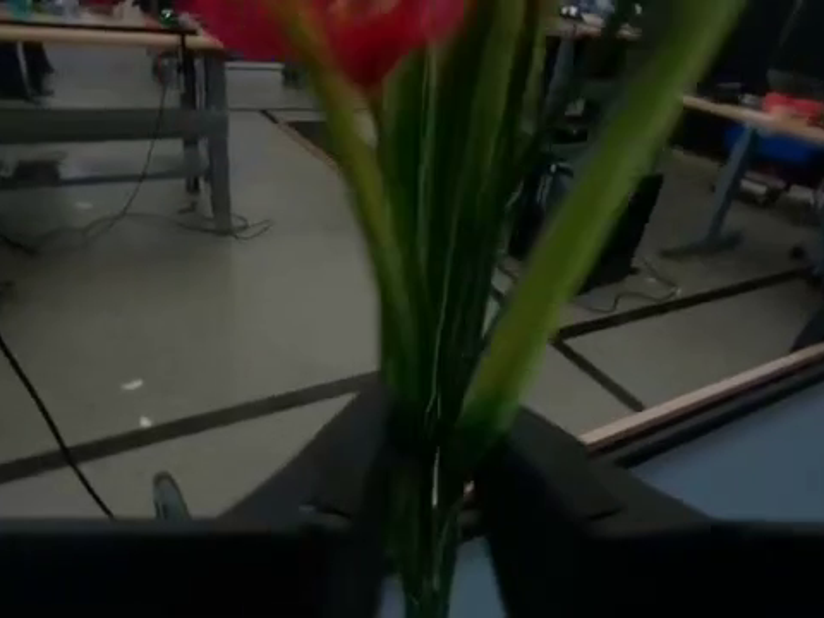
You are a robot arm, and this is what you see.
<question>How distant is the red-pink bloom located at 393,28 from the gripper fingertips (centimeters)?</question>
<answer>6.8 cm.</answer>
